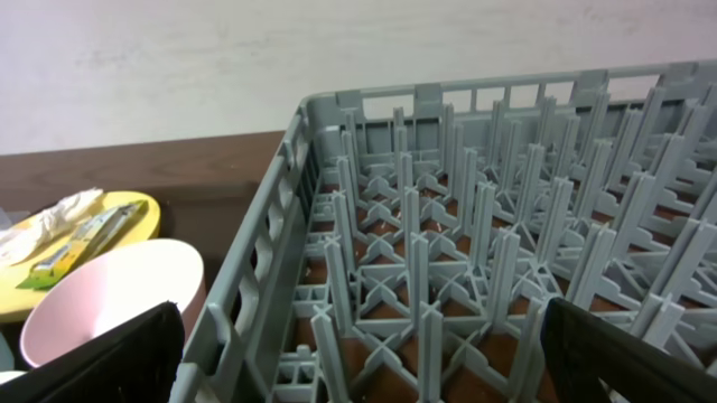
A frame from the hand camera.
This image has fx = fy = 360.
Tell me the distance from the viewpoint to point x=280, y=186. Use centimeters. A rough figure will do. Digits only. 31
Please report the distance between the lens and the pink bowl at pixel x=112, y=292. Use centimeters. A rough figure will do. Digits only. 30
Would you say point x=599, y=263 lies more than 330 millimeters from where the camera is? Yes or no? No.
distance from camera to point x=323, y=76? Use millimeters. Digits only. 554
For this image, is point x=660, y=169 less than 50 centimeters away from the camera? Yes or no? Yes.
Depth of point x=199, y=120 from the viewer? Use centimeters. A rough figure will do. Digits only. 60
